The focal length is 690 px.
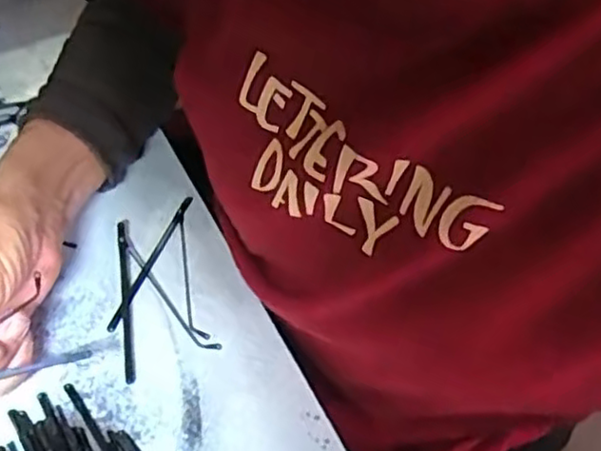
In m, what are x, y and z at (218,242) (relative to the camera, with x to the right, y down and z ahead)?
(-0.049, 0.010, 0.411)

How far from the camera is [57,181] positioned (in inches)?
14.02

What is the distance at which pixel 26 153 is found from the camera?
35.4 centimetres

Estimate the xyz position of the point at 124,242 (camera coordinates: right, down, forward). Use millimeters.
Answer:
(-102, 10, 398)

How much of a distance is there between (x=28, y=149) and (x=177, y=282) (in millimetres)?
107

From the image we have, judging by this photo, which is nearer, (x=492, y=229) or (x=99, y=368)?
(x=492, y=229)

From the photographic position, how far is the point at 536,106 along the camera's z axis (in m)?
0.21

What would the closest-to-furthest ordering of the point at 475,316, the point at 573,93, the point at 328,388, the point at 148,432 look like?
the point at 573,93 → the point at 475,316 → the point at 148,432 → the point at 328,388

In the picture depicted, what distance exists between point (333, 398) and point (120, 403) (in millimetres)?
118

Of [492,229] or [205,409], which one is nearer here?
[492,229]

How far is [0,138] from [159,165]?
0.10m

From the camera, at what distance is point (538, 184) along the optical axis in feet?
0.72

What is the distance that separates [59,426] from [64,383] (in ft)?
0.08

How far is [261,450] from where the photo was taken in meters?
0.34

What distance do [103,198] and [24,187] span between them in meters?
0.09

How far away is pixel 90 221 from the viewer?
40.7cm

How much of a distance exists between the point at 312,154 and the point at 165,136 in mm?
211

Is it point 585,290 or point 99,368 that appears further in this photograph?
point 99,368

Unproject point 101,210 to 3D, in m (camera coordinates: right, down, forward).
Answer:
(-0.120, -0.009, 0.415)

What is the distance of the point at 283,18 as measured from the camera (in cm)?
26.8

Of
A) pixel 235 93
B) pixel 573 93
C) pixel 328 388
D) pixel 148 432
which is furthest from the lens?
pixel 328 388

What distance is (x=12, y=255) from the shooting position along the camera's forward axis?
304mm

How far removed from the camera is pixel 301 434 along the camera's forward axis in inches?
13.56
